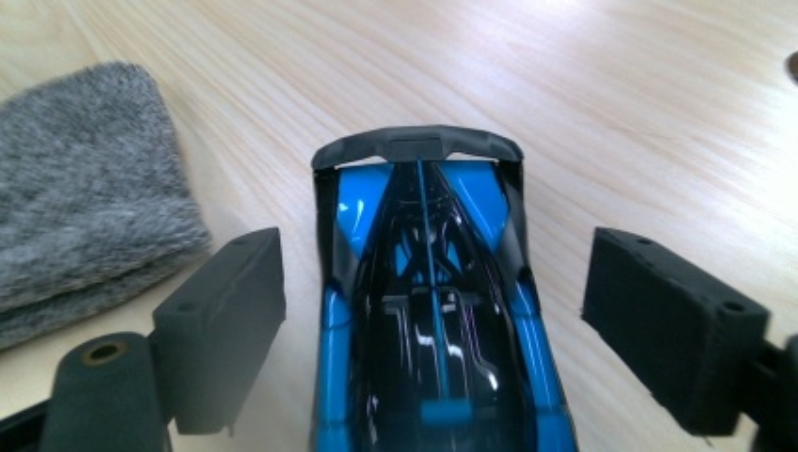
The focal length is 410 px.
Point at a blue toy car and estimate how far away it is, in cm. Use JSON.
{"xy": [439, 381], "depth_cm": 9.7}
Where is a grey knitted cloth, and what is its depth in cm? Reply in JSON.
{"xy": [104, 230], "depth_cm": 13.0}
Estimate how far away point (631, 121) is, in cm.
18.8
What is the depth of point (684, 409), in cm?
6.7
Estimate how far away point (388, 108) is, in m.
0.19
